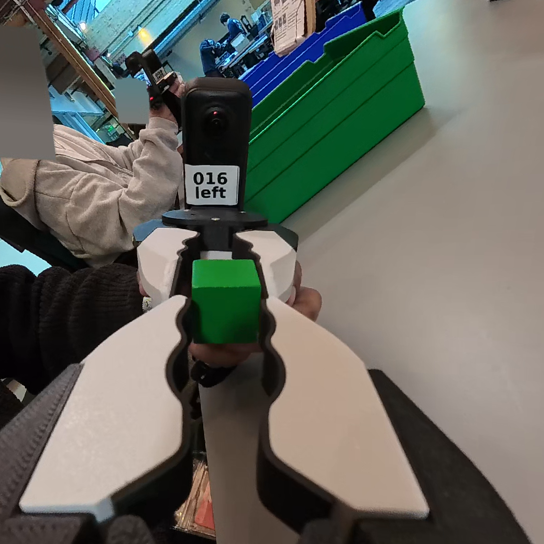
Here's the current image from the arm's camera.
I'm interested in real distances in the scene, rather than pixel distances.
The estimated distance from the spot at (497, 485) to the spot at (199, 212) is 22.2 cm.
Ranking the spot at (497, 485) and the spot at (199, 212) by depth, the farther comes out as the spot at (199, 212).
The spot at (328, 495) is at a depth of 6.3 cm.
The actual distance between the spot at (266, 50) and the spot at (421, 1) is close to 449.4 cm.
The spot at (102, 410) and the spot at (328, 495) are 4.8 cm apart.
From where the picture was taken, the spot at (102, 410) is about 7.4 cm away.
